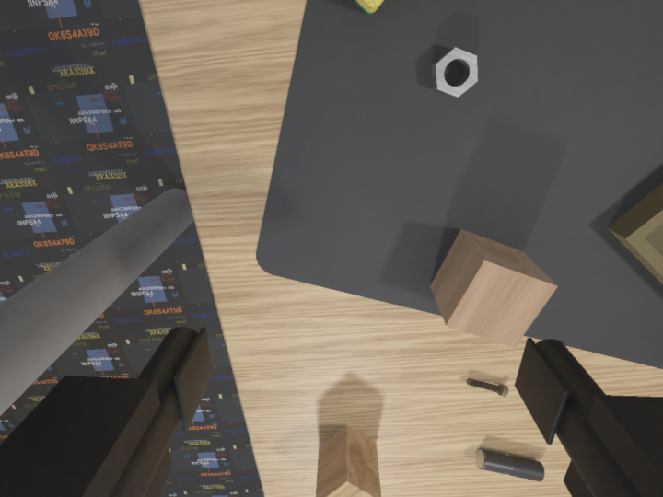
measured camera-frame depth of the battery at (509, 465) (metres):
0.297
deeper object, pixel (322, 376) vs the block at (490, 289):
pixel (322, 376)
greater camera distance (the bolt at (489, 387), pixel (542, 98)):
bolt at (489, 387)
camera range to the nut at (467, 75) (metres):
0.189
